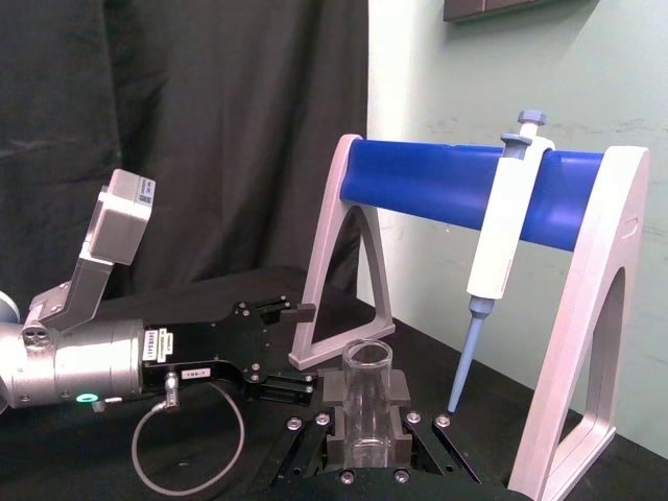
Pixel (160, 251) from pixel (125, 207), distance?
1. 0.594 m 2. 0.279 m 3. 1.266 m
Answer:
1
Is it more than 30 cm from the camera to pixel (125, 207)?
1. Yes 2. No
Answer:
2
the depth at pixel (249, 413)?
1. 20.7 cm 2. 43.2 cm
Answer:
2
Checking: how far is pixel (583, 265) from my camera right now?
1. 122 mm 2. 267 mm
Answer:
2
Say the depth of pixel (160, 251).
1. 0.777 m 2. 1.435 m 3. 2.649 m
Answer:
1
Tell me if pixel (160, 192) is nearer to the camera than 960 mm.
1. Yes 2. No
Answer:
1
